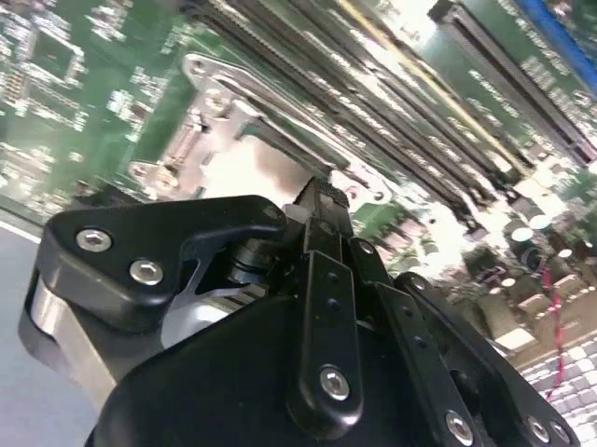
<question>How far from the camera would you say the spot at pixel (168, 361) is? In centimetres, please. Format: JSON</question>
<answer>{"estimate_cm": 6.2}</answer>
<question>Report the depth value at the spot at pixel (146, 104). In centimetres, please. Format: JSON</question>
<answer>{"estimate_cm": 15.0}</answer>
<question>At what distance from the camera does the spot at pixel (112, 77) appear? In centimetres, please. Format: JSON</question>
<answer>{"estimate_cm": 14.4}</answer>
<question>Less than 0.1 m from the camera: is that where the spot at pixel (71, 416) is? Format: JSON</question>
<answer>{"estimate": false}</answer>
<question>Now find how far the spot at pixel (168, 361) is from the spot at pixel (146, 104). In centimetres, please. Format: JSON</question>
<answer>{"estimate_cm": 12.0}</answer>
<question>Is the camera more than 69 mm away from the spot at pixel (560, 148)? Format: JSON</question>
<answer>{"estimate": true}</answer>
